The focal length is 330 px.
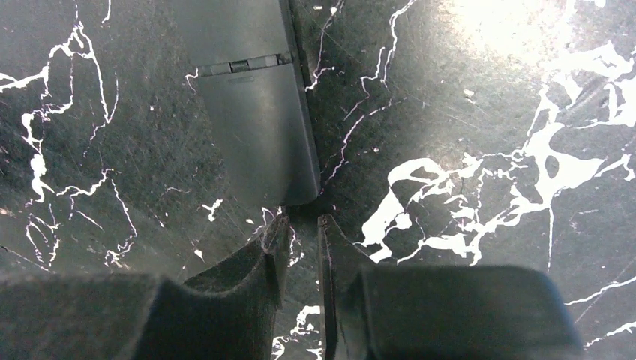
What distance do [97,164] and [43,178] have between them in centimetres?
4.2

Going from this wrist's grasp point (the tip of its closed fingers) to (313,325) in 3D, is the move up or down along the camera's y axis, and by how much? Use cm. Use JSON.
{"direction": "down", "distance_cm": 6.7}

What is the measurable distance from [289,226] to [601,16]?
0.136 m

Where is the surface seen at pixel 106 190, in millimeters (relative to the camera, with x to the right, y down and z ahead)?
(-114, 4, 172)

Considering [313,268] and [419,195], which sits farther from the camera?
[313,268]

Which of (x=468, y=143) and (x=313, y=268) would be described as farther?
(x=313, y=268)

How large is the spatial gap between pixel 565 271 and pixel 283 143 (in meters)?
0.133

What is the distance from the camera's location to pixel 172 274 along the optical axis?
0.640 ft

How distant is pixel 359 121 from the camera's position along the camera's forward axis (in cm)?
12.6

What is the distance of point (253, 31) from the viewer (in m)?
0.105

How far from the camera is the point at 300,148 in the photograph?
0.410 feet

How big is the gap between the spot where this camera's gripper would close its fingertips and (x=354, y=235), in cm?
2.6

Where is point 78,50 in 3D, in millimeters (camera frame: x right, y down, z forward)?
(-101, -56, 136)

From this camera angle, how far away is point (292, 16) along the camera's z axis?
0.369 feet

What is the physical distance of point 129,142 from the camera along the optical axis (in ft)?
0.503

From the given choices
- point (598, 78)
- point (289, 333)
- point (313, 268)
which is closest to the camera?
point (598, 78)

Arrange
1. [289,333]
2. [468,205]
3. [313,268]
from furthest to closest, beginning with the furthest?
1. [289,333]
2. [313,268]
3. [468,205]

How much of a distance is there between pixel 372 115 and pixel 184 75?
77 millimetres

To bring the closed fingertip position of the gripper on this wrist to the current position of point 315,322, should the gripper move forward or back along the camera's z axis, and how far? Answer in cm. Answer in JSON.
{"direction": "forward", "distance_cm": 4.1}

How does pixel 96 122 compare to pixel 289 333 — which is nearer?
pixel 96 122

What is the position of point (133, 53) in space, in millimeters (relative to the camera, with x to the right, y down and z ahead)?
(-75, -53, 131)

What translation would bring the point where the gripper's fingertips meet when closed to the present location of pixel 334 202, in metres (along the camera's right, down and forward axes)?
(0.015, -0.009, -0.003)

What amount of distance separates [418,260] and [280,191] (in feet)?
0.240

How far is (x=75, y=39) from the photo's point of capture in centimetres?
13.3

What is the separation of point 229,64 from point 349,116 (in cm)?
4.8

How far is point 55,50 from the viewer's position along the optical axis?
13.8cm

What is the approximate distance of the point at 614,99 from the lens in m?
0.105
